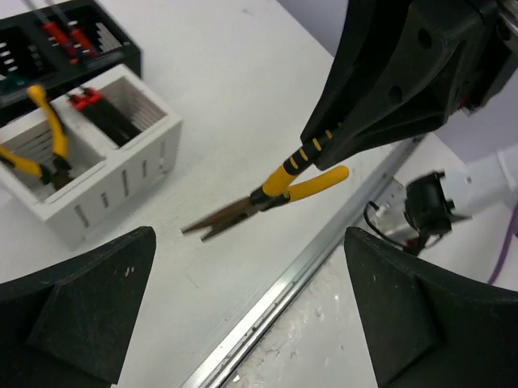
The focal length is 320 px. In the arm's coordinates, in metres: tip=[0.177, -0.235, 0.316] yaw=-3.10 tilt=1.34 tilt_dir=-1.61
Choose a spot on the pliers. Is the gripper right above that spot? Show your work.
Pliers: at (276, 193)
Spot straight below the gripper: (180, 305)
Gap right in the image ≈ 0.036 m
Gap up in the image ≈ 0.052 m
Image right, in the arm's axes = (cos(yaw), sin(yaw)) = (cos(-3.10), sin(-3.10)) = (-0.999, -0.042)
Image up, in the arm's axes = (-sin(yaw), cos(yaw)) = (0.042, -0.999)
Move = gap right · image right + gap up · image up = 0.036 · (-0.999, -0.042) + 0.052 · (0.042, -0.999) = (-0.034, -0.053) m
Target = tip + move = (0.177, -0.235) + (-0.034, -0.053) = (0.143, -0.288) m
Distance to move = √((-0.034)² + (-0.053)²) = 0.063 m
Lined up (within 0.02 m)? 0.063 ≥ 0.02, so no
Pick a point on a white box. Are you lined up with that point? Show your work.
White box: at (108, 173)
Spot straight below the gripper: (180, 305)
Gap right in the image ≈ -0.100 m
Gap up in the image ≈ 0.118 m
Image right, in the arm's axes = (cos(yaw), sin(yaw)) = (cos(-3.10), sin(-3.10)) = (-0.999, -0.042)
Image up, in the arm's axes = (-sin(yaw), cos(yaw)) = (0.042, -0.999)
Move = gap right · image right + gap up · image up = -0.100 · (-0.999, -0.042) + 0.118 · (0.042, -0.999) = (0.105, -0.114) m
Target = tip + move = (0.177, -0.235) + (0.105, -0.114) = (0.282, -0.349) m
Distance to move = √(0.105² + (-0.114)²) = 0.155 m
Lined up (within 0.02 m)? 0.155 ≥ 0.02, so no
